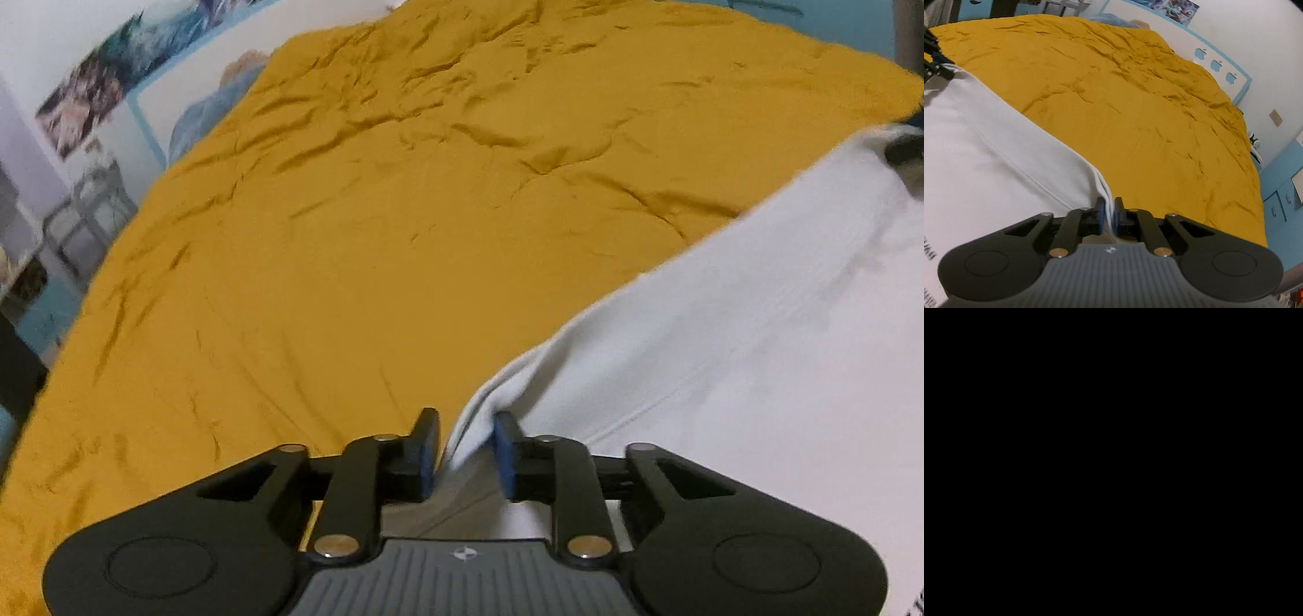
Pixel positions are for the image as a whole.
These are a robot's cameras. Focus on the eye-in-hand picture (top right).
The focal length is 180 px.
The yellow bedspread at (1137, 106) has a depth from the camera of 40.0 centimetres.
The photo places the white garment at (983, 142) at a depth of 14.4 centimetres.
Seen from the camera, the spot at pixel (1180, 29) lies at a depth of 114.8 centimetres.
